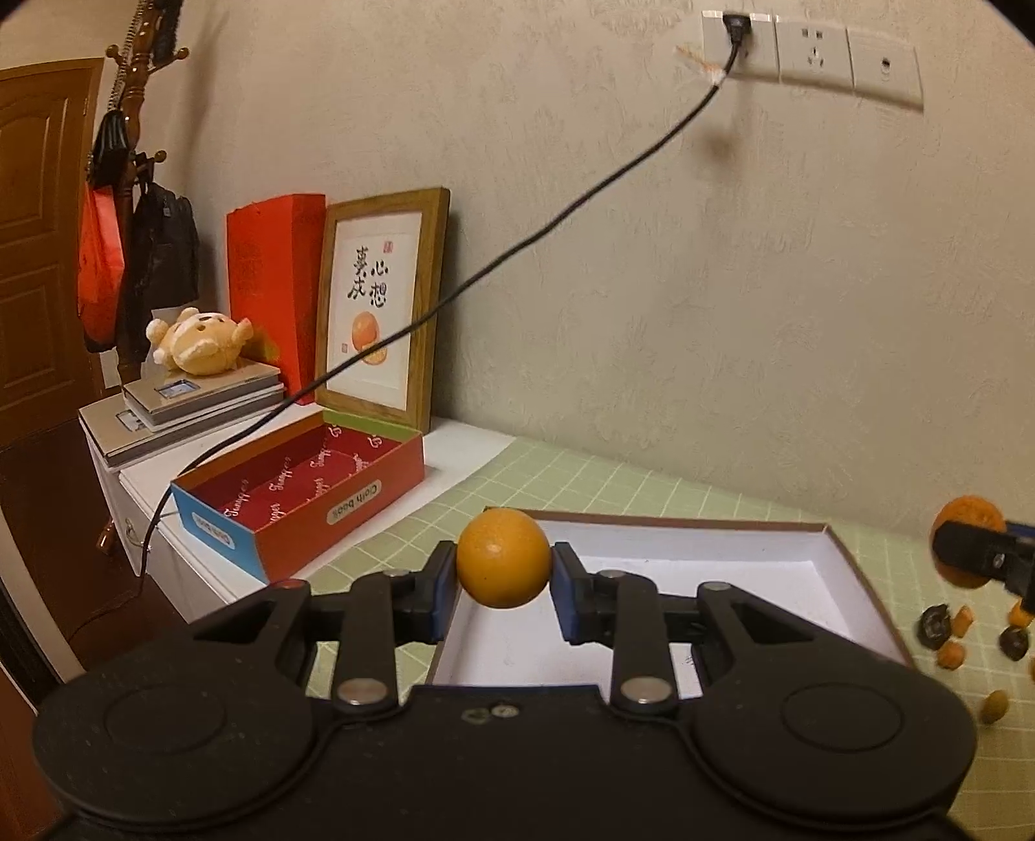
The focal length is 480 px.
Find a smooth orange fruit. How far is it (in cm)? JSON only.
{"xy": [501, 550], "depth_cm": 13.3}
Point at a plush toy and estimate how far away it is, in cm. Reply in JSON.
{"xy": [202, 343], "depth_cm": 66.8}
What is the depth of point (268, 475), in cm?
51.7
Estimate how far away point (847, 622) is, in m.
0.303
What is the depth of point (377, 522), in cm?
45.8
